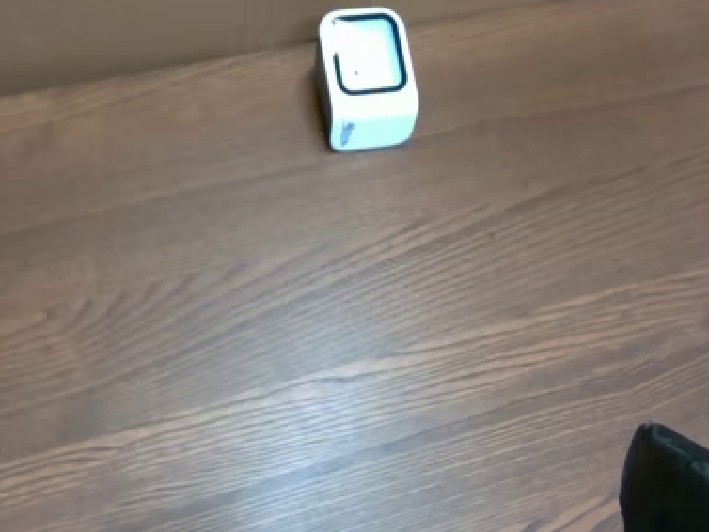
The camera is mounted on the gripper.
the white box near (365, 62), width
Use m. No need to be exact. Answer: 0.10 meters
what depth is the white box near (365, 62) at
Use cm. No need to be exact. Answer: 61 centimeters
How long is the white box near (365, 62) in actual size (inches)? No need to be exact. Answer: 6 inches
